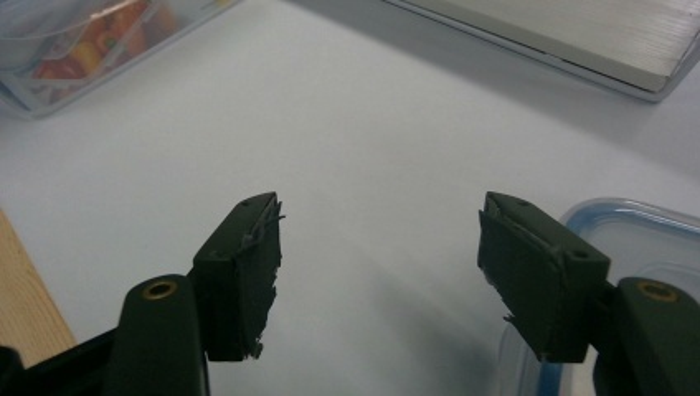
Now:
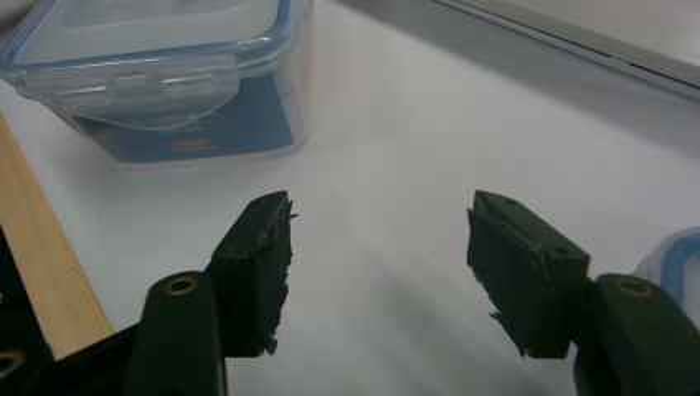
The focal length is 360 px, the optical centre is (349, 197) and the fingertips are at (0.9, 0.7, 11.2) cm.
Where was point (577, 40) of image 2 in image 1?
[513, 37]
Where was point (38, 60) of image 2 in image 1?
out of view
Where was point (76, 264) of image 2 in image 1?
[31, 267]
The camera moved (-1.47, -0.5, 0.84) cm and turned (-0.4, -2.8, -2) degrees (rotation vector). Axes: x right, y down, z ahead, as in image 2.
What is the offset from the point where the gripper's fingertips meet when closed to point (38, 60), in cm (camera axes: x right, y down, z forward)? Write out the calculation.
In image 1: out of view, so can't triangulate
Estimated depth: about 14.5 cm
Right of the camera = (x - centre x) * depth / focal length = (38 - 349) * 14.5 / 360 = -12.5 cm
Down from the camera = (y - centre y) * depth / focal length = (60 - 197) * 14.5 / 360 = -5.5 cm
From the fingertips = (right, down, depth) - fingertips = (-12.5, -5.5, 14.5) - (0.9, 0.7, 11.2) = (-13.4, -6.2, 3.3) cm
If I closed now, would that point be between the fingertips? no
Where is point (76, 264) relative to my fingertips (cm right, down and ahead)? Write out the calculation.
In image 1: (31, 267)
Lens distortion: small
With the camera's turn undone = (31, 267) rotated by (0.4, 2.8, 2) degrees = (59, 251)
Parallax in x = 59 - 76 = -17 px
Pixels from centre = 59 - 349 = -290 px
Depth = (focal length * move right - pixels from centre * move ahead) / parallax = (360 * (-1.47) - (-290) * 0.84) / (-17) = (-529.2 - (-243.6)) / (-17) = -285.6 / (-17) = 16.8 cm
Right of the camera: about -12.9 cm
Down from the camera: about 3.2 cm
From the fingertips = (right, down, depth) - fingertips = (-12.9, 3.2, 16.8) - (0.9, 0.7, 11.2) = (-13.8, 2.5, 5.6) cm
If I closed now, would that point be between the fingertips? no
